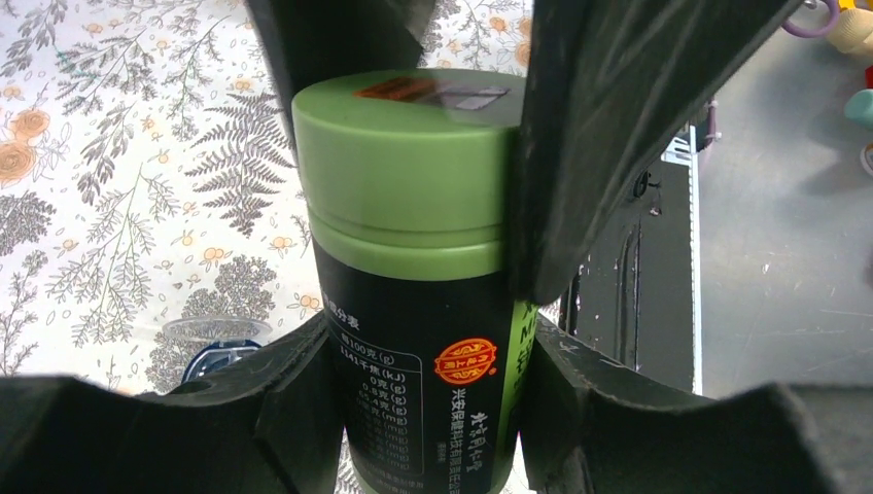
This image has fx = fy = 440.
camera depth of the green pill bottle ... 67 mm
